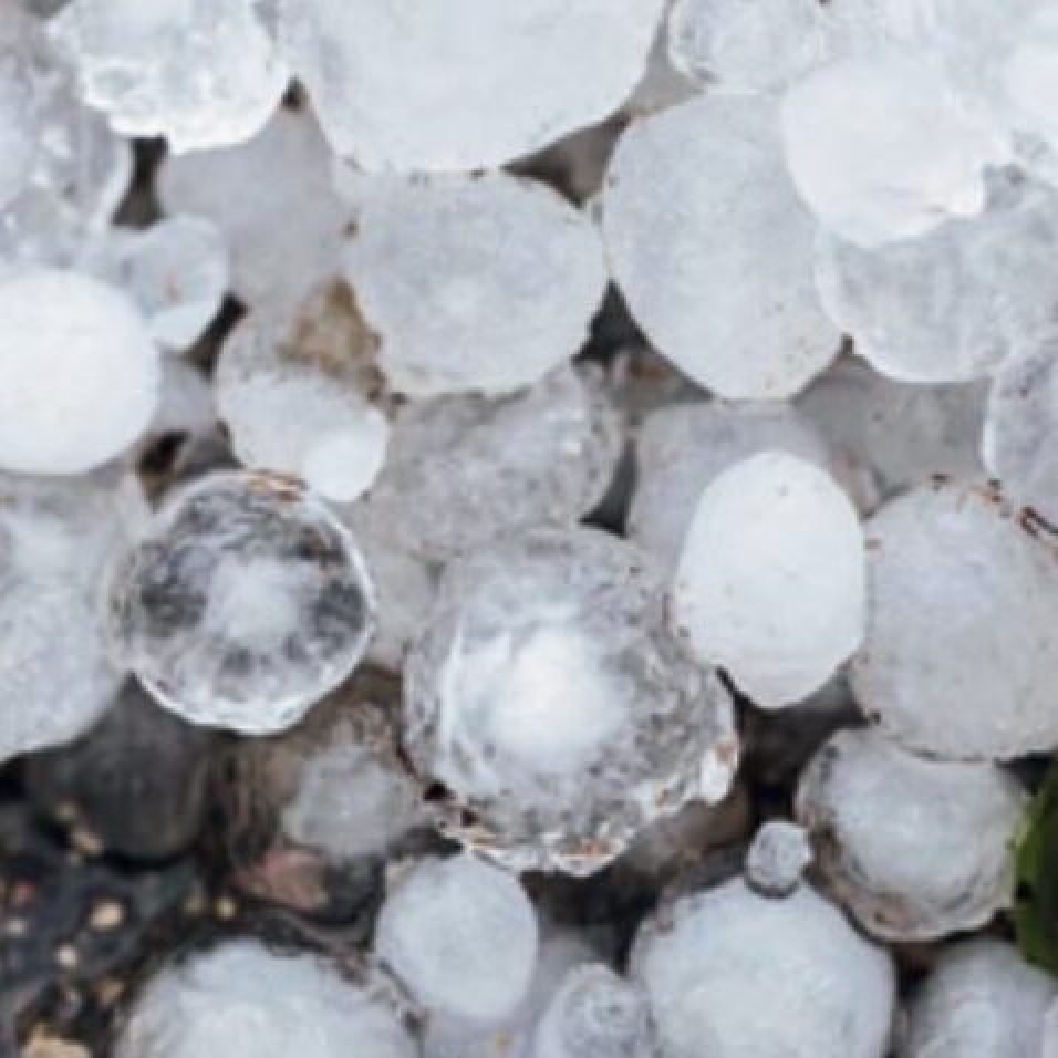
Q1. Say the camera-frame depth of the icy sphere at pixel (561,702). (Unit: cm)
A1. 38 cm

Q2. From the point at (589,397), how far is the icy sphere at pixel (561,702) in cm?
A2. 4 cm

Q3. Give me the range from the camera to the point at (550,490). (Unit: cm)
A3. 40 cm

